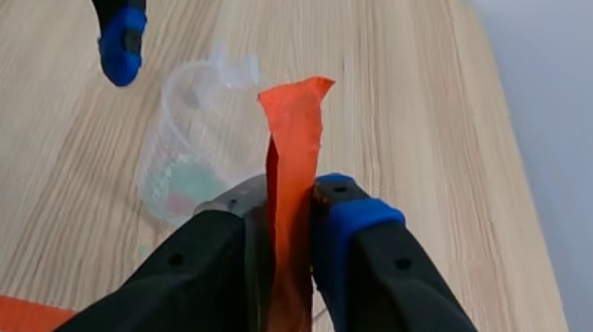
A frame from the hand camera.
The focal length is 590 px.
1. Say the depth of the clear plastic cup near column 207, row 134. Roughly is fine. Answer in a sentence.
The estimated depth of the clear plastic cup near column 207, row 134 from the camera is 456 millimeters.
